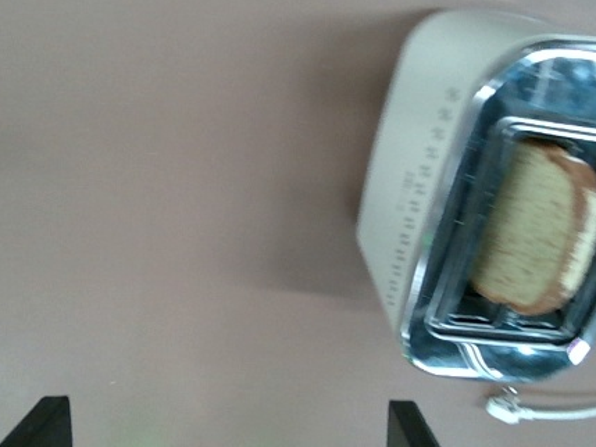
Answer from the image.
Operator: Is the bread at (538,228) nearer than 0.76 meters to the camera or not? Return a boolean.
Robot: true
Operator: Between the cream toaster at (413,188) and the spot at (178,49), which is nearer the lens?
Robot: The nearer one is the cream toaster at (413,188).
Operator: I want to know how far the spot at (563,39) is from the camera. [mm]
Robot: The camera is 307 millimeters from the spot at (563,39).
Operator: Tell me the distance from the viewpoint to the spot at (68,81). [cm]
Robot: 45.1 centimeters from the camera.
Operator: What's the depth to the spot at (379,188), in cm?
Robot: 46.5 centimeters from the camera.
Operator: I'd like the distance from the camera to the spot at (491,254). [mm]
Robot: It's 366 millimeters away.
